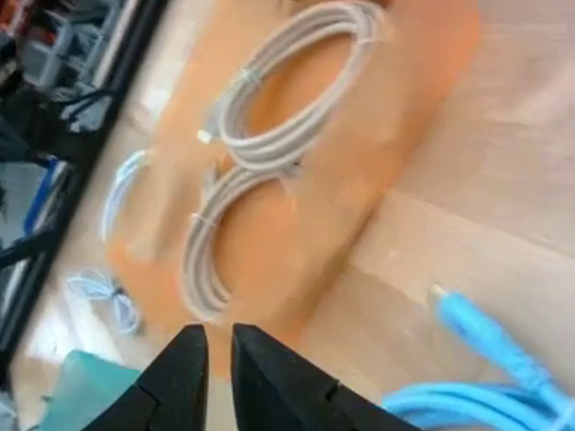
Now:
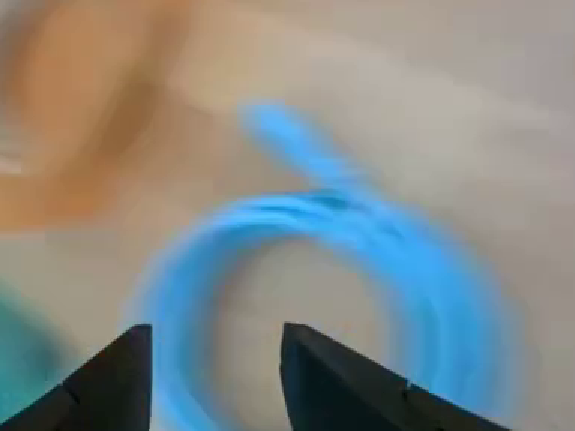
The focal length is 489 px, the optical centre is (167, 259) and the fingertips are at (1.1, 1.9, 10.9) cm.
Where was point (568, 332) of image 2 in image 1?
out of view
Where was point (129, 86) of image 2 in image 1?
[324, 265]
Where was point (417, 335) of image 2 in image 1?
out of view
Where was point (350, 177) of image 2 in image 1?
[540, 378]
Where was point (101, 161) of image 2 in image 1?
[293, 324]
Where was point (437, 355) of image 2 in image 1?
out of view
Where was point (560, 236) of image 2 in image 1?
out of view
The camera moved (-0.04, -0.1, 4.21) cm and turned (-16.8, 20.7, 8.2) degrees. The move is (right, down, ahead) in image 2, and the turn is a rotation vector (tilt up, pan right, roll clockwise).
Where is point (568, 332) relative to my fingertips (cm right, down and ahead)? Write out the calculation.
Match in image 1: out of view, so can't triangulate
Depth by eye ≈ 15.1 cm
Right of the camera = (x - centre x) · depth / focal length = (568 - 167) · 15.1 / 489 = 12.4 cm
Down from the camera = (y - centre y) · depth / focal length = (332 - 259) · 15.1 / 489 = 2.3 cm
Offset = (right, down, depth) - fingertips = (12.4, 2.3, 15.1) - (1.1, 1.9, 10.9) = (11.3, 0.4, 4.2) cm
Would closing now pinch that exact spot? no
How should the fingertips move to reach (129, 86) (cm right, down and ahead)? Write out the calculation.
Match in image 1: (324, 265)
Lens distortion: small
Corrected for the turn = (324, 265) rotated by (16.8, -20.7, -8.2) degrees = (133, 110)
Disparity in y = 110 - 86 = 24 px
Pixels from centre = 110 - 259 = -149 px
Depth = (focal length · move down - pixels from centre · move ahead) / disparity = (489 · (-0.1) - (-149) · 4.21) / 24 = (-48.9 - (-627.29)) / 24 = 578.39 / 24 = 24.1 cm
Right of the camera = (x - centre x) · depth / focal length = (129 - 167) · 24.1 / 489 = -1.9 cm
Down from the camera = (y - centre y) · depth / focal length = (86 - 259) · 24.1 / 489 = -8.5 cm
Offset = (right, down, depth) - fingertips = (-1.9, -8.5, 24.1) - (1.1, 1.9, 10.9) = (-3.0, -10.4, 13.2) cm
Would closing now pinch that exact spot? no
